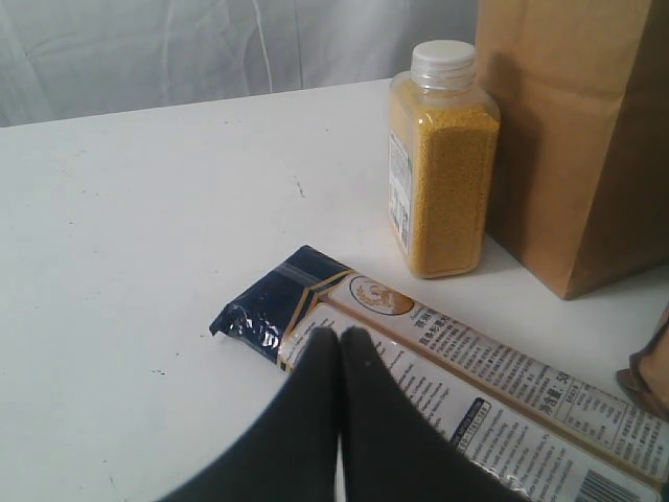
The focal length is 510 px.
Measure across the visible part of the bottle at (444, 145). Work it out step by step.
True size ≈ 15.9 cm
Endpoints: (444, 41), (444, 275)
Size in pixels = 275 - 41 = 234 px
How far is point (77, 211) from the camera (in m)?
0.48
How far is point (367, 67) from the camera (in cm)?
75.6
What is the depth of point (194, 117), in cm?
64.7
